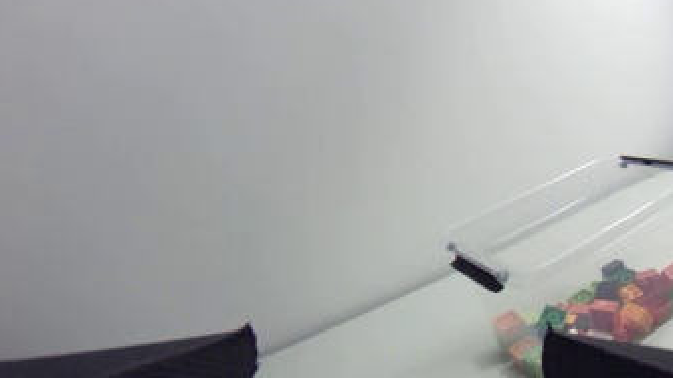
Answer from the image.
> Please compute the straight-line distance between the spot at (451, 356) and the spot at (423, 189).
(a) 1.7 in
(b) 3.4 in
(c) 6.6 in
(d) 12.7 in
d
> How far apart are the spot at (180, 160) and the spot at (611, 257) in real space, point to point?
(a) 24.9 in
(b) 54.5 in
a
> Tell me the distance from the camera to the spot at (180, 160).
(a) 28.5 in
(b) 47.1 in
a
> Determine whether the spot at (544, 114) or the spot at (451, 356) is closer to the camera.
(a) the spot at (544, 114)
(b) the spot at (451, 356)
b
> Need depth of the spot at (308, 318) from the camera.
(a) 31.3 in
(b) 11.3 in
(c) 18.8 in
a
